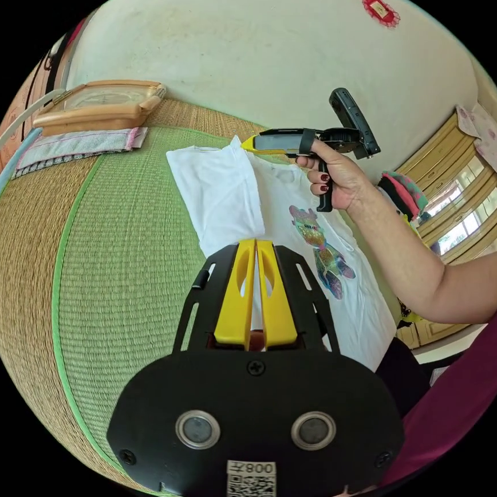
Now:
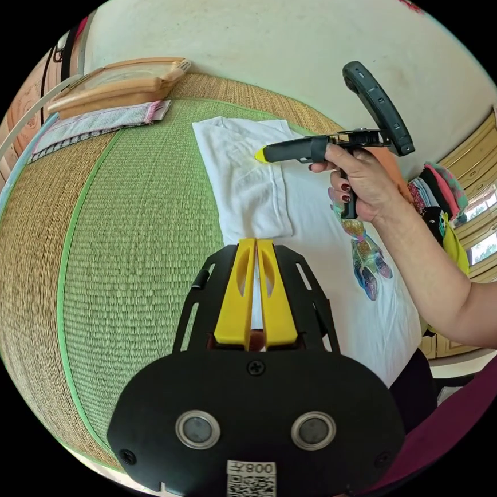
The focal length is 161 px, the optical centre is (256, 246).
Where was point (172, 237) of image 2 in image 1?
[158, 257]
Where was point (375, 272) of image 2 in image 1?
[338, 274]
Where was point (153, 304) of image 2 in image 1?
[146, 316]
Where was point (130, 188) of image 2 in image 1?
[116, 212]
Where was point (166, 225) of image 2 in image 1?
[152, 246]
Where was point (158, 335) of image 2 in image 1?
[153, 344]
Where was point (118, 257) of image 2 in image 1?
[110, 276]
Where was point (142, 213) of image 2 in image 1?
[130, 236]
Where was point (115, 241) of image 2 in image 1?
[107, 262]
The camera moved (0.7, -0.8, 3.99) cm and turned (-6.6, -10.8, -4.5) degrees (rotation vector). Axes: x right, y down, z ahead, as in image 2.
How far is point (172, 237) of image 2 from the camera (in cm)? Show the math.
Match in image 1: (158, 257)
Lens distortion: too large to triangulate
Estimated depth ≈ 18.2 cm
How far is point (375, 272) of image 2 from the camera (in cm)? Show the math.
Match in image 1: (338, 274)
Lens distortion: too large to triangulate
Estimated depth ≈ 30.6 cm
